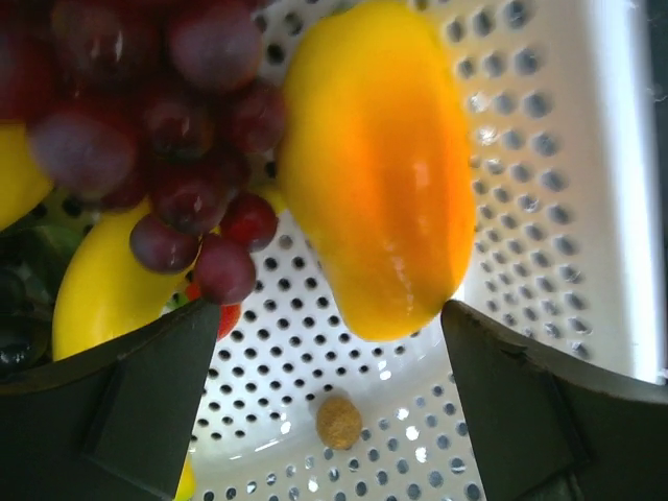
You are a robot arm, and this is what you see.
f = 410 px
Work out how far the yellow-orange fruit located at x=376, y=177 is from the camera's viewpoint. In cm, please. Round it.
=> 12 cm.
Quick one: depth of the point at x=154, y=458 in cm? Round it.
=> 10 cm.
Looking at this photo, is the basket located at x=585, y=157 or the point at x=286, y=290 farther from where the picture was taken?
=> The point at x=286, y=290.
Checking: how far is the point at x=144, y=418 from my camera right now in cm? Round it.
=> 9 cm.
